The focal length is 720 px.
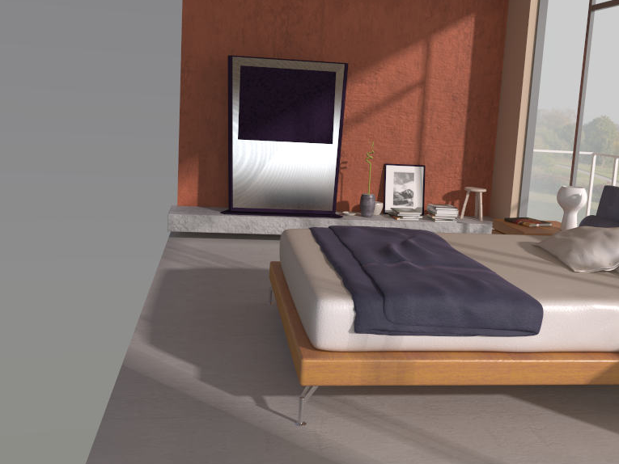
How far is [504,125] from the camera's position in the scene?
25.5 feet

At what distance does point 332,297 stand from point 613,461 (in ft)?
4.51

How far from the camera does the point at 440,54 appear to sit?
25.4ft

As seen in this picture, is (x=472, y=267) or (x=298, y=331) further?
(x=472, y=267)

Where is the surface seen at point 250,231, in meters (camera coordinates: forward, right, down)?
(7.24, -0.59, -0.01)

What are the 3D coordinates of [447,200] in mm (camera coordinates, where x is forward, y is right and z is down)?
(8046, 1560, -352)

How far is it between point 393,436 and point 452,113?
211 inches

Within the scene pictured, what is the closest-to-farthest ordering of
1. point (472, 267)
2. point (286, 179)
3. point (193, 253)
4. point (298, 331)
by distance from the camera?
1. point (298, 331)
2. point (472, 267)
3. point (193, 253)
4. point (286, 179)

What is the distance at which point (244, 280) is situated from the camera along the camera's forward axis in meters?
5.73

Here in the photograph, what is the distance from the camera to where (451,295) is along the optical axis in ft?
10.7

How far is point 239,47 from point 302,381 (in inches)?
199

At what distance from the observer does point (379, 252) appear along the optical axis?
13.3 feet

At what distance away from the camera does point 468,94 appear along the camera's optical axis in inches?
309

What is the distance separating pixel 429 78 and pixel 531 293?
4.74 metres

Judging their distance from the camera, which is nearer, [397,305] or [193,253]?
[397,305]

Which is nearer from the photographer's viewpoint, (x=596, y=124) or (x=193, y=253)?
(x=193, y=253)

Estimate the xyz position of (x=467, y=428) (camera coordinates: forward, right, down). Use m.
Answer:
(3.25, 0.72, 0.89)

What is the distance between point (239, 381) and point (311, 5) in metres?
4.95

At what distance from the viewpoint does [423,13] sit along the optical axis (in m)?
7.63

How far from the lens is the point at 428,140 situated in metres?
7.89

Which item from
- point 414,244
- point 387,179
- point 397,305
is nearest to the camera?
point 397,305

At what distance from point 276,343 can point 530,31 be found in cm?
469

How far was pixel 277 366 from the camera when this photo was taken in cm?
391
